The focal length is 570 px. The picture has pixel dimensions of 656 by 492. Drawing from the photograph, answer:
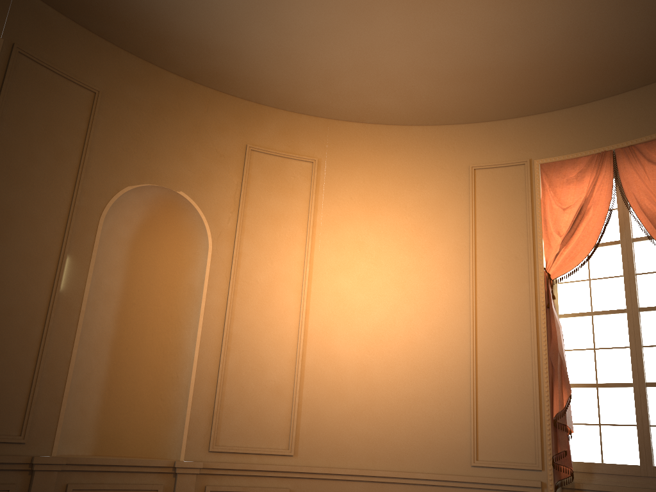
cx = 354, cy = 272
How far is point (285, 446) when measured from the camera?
15.9 ft

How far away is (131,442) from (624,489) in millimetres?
4000

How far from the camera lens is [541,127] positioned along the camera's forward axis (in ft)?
18.0

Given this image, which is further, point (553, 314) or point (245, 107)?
point (245, 107)

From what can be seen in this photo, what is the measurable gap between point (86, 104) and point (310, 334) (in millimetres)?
2678

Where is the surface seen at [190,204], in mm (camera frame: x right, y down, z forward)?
(-1463, -610, 5078)

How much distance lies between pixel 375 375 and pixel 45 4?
405 centimetres

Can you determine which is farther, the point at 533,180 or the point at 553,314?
the point at 533,180

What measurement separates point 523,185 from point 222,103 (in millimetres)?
2973

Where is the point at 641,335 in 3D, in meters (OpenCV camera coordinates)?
(2.38, 0.52, 4.70)

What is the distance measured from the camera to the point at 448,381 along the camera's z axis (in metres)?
5.04

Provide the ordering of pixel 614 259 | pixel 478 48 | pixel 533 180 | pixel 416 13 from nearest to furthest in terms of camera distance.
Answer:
pixel 416 13
pixel 478 48
pixel 614 259
pixel 533 180

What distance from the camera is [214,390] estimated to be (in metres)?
4.77

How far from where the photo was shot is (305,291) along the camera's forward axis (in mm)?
5240

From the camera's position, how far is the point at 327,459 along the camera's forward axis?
4.88m

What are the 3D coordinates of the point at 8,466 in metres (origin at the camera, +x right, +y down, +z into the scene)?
(-2.31, 1.30, 3.80)

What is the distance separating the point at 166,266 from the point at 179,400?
1235 millimetres

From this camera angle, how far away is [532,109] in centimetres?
547

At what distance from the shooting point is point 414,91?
17.4 ft

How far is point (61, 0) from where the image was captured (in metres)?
4.42

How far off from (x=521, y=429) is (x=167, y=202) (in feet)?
12.1

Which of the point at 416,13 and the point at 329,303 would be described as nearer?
the point at 416,13

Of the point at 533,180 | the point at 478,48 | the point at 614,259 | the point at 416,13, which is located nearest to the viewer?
the point at 416,13
